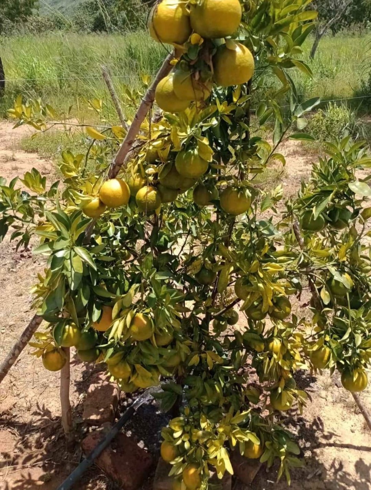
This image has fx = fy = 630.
lens-to-spot at pixel 74,305 distance - 1.3 m
depth gap the red rock at 100,400 vs the yellow citrus fruit at 233,66 - 0.8 m
farther from viewpoint the spot at pixel 127,369 vs the spot at pixel 50,399 - The spot at pixel 50,399
range to the wooden stake at 138,118 - 1.2 m
the spot at pixel 357,336 depth value - 1.4 m
